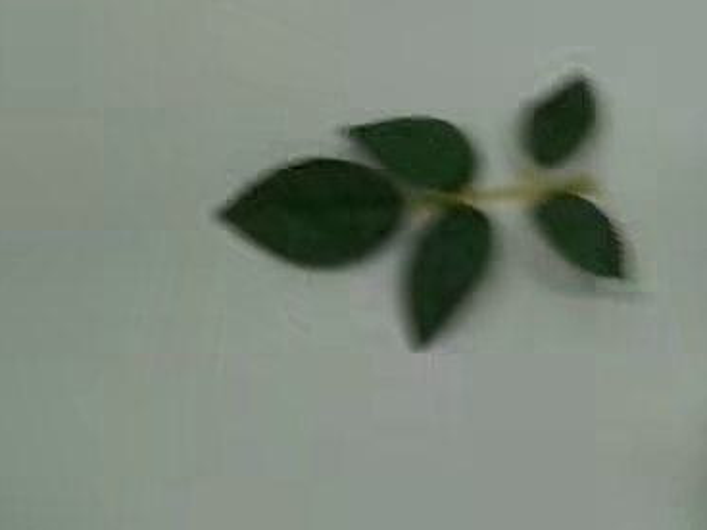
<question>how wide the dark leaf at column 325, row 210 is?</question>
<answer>I'd estimate 4.2 cm.</answer>
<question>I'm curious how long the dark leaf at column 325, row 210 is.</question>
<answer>Probably 7.3 cm.</answer>
